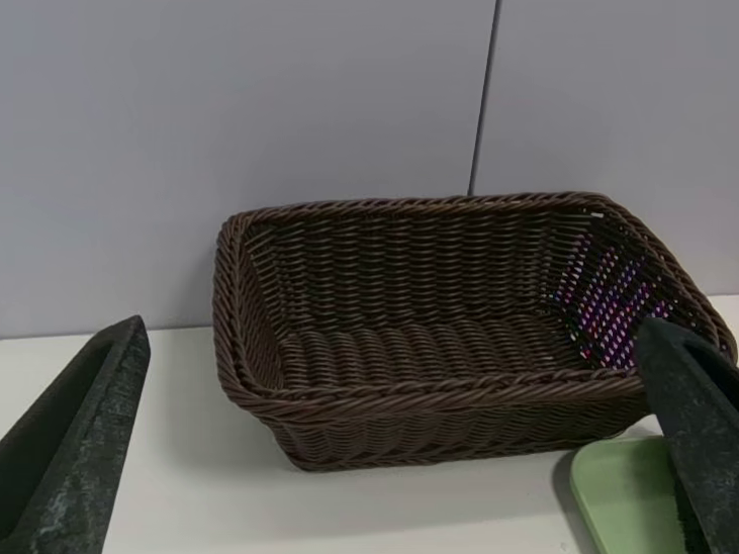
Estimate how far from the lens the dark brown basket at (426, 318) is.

Maybe 525 mm.

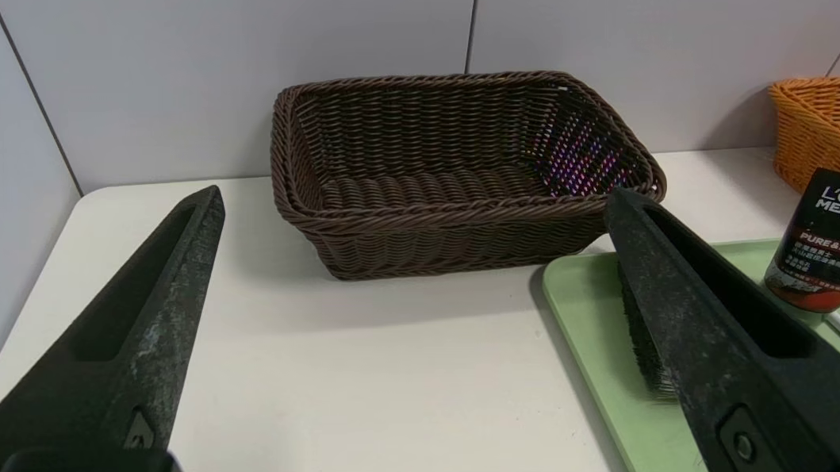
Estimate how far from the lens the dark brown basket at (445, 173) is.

Maybe 538 mm.

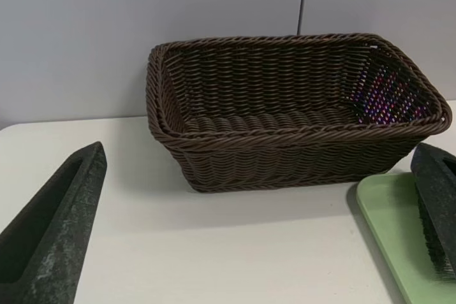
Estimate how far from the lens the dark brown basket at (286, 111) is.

Maybe 556 mm.

